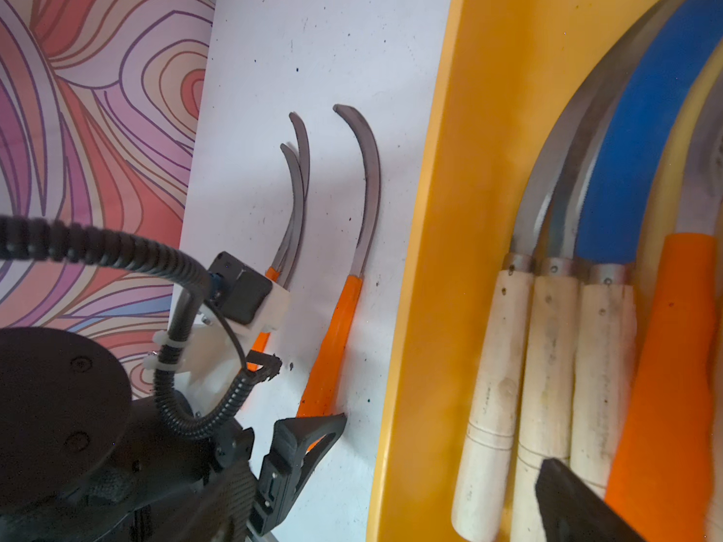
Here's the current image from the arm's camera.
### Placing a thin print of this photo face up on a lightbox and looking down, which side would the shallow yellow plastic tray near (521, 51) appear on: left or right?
right

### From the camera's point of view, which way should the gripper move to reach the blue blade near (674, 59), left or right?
right

